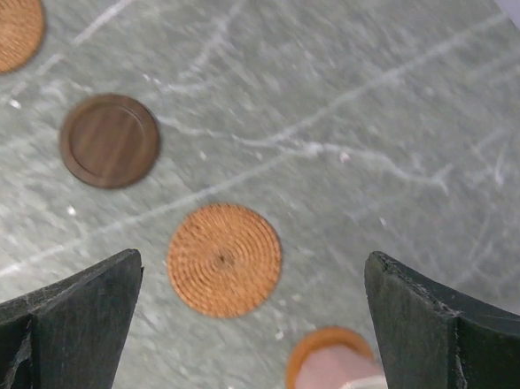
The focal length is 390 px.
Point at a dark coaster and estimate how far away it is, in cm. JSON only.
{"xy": [110, 141], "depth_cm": 35.5}
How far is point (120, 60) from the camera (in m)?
0.367
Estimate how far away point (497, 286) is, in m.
0.404
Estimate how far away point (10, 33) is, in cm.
35.0
